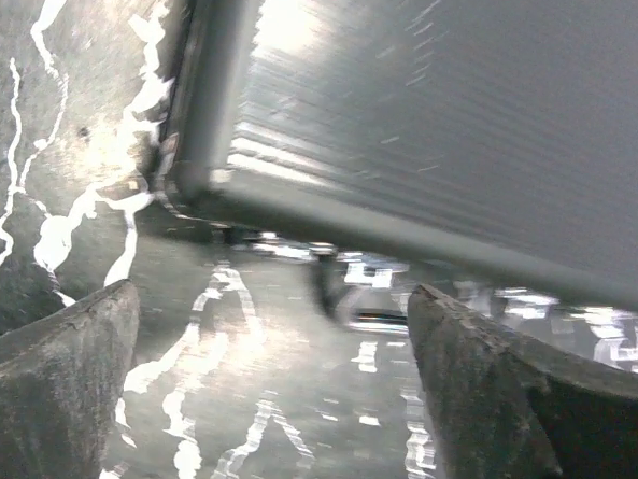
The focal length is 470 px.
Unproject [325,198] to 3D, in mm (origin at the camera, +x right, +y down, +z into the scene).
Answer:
(2, -14, 157)

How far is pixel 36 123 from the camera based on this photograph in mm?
168

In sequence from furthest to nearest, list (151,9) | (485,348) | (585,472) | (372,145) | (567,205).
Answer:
(567,205)
(151,9)
(372,145)
(485,348)
(585,472)

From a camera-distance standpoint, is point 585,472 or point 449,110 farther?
point 449,110

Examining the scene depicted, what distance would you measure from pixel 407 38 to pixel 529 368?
13.3cm

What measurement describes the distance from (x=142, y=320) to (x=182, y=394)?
0.038 meters

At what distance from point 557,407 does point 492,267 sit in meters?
0.134

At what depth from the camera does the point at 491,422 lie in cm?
8.9

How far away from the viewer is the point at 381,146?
0.552 feet

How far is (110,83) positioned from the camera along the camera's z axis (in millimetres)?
181

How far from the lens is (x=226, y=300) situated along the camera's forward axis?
0.683 feet

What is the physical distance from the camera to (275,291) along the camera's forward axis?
220mm

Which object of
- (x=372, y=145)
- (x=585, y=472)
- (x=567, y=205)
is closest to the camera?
(x=585, y=472)

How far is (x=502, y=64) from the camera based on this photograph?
198mm

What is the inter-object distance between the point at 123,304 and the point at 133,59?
4.45 inches

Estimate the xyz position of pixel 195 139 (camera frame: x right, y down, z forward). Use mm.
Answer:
(-38, -31, 140)

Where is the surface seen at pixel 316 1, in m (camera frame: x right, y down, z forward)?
(-0.001, -0.080, 0.156)

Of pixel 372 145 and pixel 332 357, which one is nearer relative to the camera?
pixel 372 145

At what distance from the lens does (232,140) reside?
0.142 m

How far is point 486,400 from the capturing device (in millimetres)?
91

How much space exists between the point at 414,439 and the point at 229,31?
23.0cm

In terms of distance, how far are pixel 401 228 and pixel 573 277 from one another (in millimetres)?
102

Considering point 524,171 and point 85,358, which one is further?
point 524,171
